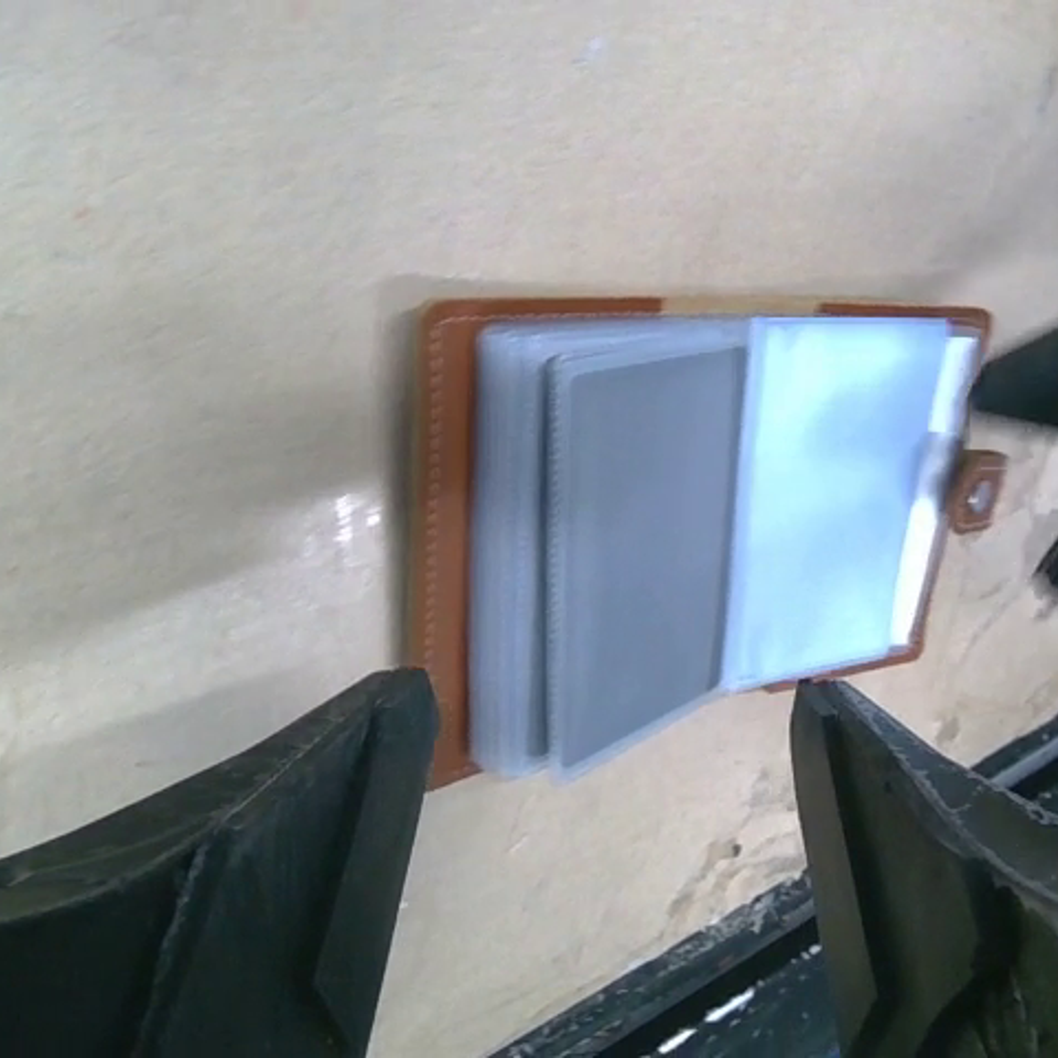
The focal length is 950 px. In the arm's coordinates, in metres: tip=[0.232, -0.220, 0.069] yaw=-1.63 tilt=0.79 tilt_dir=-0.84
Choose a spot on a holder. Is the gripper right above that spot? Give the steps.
Holder: at (433, 532)
Going straight down, the gripper lands at: (472, 596)
Error right in the image ≈ -0.006 m
Error up in the image ≈ 0.013 m
Image right, in the arm's axes = (cos(yaw), sin(yaw)) = (cos(-1.63), sin(-1.63)) = (-0.059, -0.998)
Image up, in the arm's axes = (-sin(yaw), cos(yaw)) = (0.998, -0.059)
Move = error right × image right + error up × image up = -0.006 × (-0.059, -0.998) + 0.013 × (0.998, -0.059) = (0.013, 0.005) m
Target = tip + move = (0.232, -0.220) + (0.013, 0.005) = (0.245, -0.215) m
Length of the move = √(0.013² + 0.005²) = 0.014 m
Lined up (within 0.02 m)? 0.014 < 0.02, so yes
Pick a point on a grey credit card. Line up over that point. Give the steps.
Grey credit card: at (651, 532)
Going straight down, the gripper lands at: (472, 596)
Error right in the image ≈ 0.041 m
Error up in the image ≈ 0.006 m
Image right, in the arm's axes = (cos(yaw), sin(yaw)) = (cos(-1.63), sin(-1.63)) = (-0.059, -0.998)
Image up, in the arm's axes = (-sin(yaw), cos(yaw)) = (0.998, -0.059)
Move = error right × image right + error up × image up = 0.041 × (-0.059, -0.998) + 0.006 × (0.998, -0.059) = (0.004, -0.041) m
Target = tip + move = (0.232, -0.220) + (0.004, -0.041) = (0.236, -0.261) m
Length of the move = √(0.004² + (-0.041)²) = 0.041 m
Lined up already (within 0.02 m)? 0.041 ≥ 0.02, so no
